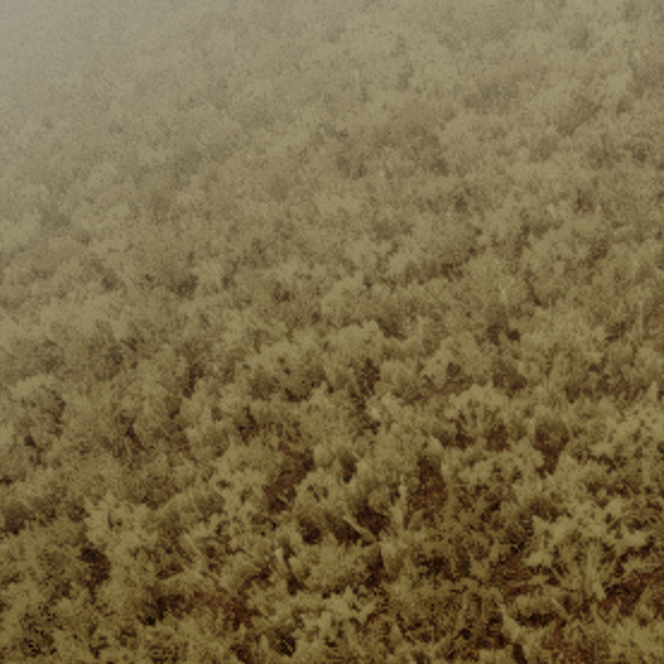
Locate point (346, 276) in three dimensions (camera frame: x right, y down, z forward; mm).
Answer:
(106, -451, 7296)

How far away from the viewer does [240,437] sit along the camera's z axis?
6561 millimetres

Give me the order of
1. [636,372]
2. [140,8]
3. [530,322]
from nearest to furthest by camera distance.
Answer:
[636,372] → [530,322] → [140,8]

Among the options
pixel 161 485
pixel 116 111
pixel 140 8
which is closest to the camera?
pixel 161 485

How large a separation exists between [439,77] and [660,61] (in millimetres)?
2369

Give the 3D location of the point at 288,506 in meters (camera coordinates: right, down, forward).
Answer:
(-0.36, 1.42, 5.98)

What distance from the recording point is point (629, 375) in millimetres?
5835

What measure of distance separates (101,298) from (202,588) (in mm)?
3979

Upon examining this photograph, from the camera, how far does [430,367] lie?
6.25 metres

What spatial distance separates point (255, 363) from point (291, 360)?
31 centimetres

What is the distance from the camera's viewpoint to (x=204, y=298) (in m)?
8.26

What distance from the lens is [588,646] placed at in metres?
4.33

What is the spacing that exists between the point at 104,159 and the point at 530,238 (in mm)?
7661

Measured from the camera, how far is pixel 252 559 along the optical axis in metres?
5.45

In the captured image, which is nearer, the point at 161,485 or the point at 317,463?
the point at 317,463

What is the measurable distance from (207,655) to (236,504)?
1.14m

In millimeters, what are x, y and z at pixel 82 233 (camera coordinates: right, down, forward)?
(-3563, -1313, 11038)

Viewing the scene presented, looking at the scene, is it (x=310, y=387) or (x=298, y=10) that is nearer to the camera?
(x=310, y=387)

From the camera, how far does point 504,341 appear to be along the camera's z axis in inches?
248

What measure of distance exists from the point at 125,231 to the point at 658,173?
5948mm

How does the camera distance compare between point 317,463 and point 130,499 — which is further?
point 130,499

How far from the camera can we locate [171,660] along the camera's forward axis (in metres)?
4.82

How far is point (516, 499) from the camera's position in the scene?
517 centimetres
